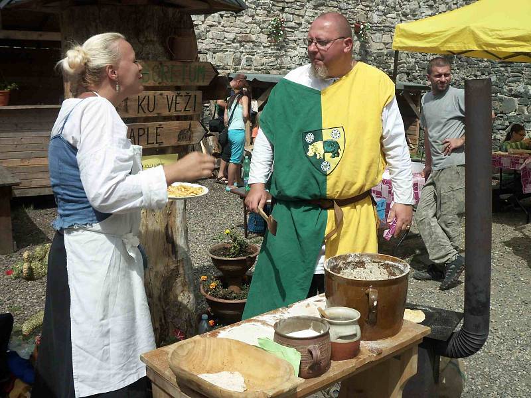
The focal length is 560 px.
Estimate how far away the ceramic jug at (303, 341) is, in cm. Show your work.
Opposite edges: (303, 315), (303, 378)
Actual size ≈ 18.6 cm
Apparent size = 378 - 315 = 63 px
Depth = focal length · actual size / apparent size = 560 · 18.6 / 63 = 165.3 cm
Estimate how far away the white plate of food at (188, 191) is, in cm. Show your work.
Opposite edges: (167, 192), (208, 189)
Actual size ≈ 24.6 cm
Apparent size = √((208 - 167)² + (192 - 189)²) = 41 px
Depth = focal length · actual size / apparent size = 560 · 24.6 / 41 = 336.0 cm
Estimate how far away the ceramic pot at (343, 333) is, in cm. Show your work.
Opposite edges: (340, 306), (340, 360)
Actual size ≈ 17.2 cm
Apparent size = 360 - 306 = 54 px
Depth = focal length · actual size / apparent size = 560 · 17.2 / 54 = 178.4 cm
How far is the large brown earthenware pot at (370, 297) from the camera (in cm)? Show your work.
Opposite edges: (366, 253), (366, 340)
Actual size ≈ 29.7 cm
Apparent size = 340 - 253 = 87 px
Depth = focal length · actual size / apparent size = 560 · 29.7 / 87 = 191.2 cm
